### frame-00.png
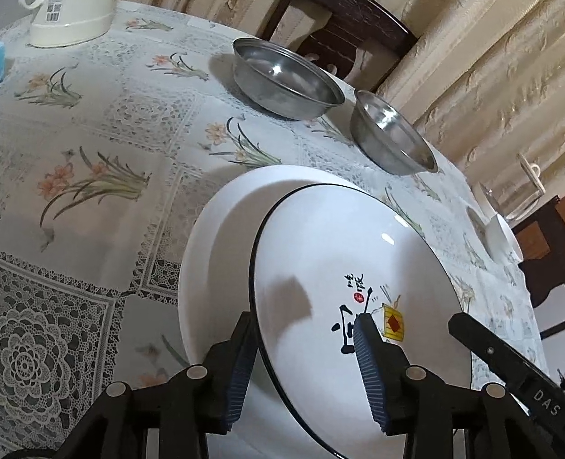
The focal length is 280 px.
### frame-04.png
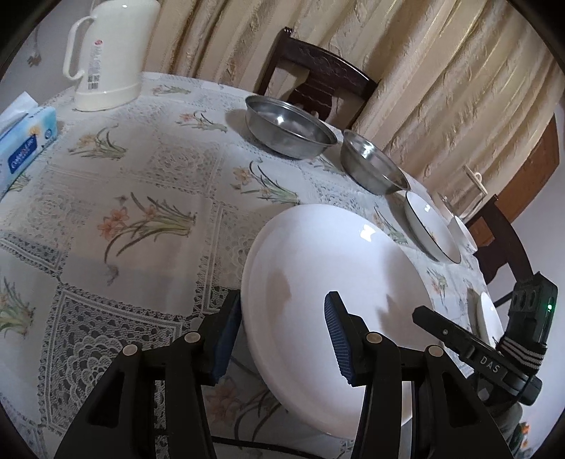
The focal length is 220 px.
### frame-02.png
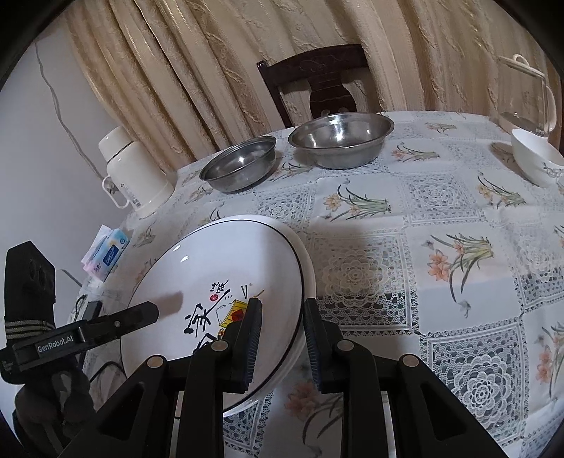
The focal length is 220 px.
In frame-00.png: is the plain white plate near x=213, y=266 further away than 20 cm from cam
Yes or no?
No

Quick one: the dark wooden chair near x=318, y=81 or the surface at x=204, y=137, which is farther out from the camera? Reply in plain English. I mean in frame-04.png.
Given the surface at x=204, y=137 and the dark wooden chair near x=318, y=81, the farther one from the lens is the dark wooden chair near x=318, y=81.

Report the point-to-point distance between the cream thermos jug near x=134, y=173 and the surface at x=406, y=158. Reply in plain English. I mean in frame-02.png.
distance from the cream thermos jug near x=134, y=173 to the surface at x=406, y=158 is roughly 56.0 cm

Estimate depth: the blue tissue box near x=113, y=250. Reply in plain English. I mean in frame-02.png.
The range from the camera to the blue tissue box near x=113, y=250 is 38.3 cm.

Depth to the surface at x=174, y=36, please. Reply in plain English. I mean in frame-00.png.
The surface at x=174, y=36 lies at roughly 31.2 cm from the camera.

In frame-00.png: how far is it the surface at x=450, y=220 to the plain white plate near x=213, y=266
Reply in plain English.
Taking depth into account, the surface at x=450, y=220 and the plain white plate near x=213, y=266 are 41.6 cm apart.

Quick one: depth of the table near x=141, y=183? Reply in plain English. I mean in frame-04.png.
The picture puts the table near x=141, y=183 at a depth of 16.0 cm.

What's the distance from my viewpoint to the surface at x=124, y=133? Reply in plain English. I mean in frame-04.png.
The surface at x=124, y=133 is at a depth of 18.6 cm.

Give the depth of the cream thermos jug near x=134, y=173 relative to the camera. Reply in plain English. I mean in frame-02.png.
Looking through the camera, the cream thermos jug near x=134, y=173 is about 40.9 cm away.

